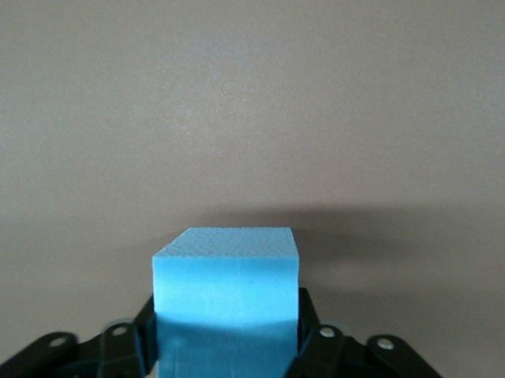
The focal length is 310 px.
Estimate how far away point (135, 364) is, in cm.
9.0
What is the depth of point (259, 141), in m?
0.175
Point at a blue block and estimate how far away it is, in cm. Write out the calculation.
Location: (226, 281)
Edges: (155, 302), (297, 302)
Apparent span = 297 − 155 = 142 px
True span ≈ 5.6 cm
Distance from the camera = focal length × true span ÷ apparent span = 310 × 5.6 ÷ 142 = 12.2 cm
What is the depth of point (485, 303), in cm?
17.5
